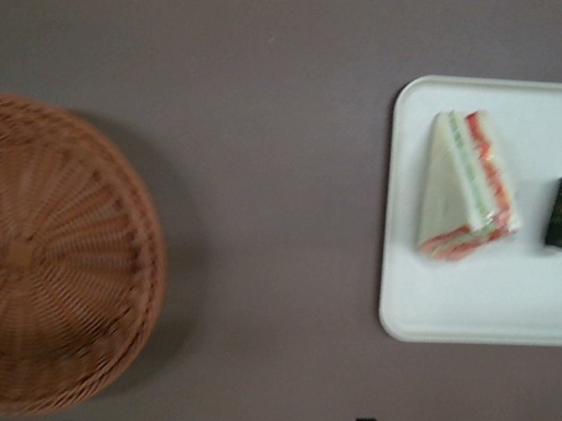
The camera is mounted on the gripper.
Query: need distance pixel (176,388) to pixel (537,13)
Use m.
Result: 0.526 meters
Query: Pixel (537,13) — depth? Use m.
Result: 0.476 meters
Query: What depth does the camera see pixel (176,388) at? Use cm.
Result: 50.0 centimeters
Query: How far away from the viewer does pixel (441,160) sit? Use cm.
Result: 46.2 centimeters
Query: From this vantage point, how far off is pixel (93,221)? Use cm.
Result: 46.8 centimeters
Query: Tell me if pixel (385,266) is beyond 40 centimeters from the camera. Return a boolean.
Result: True
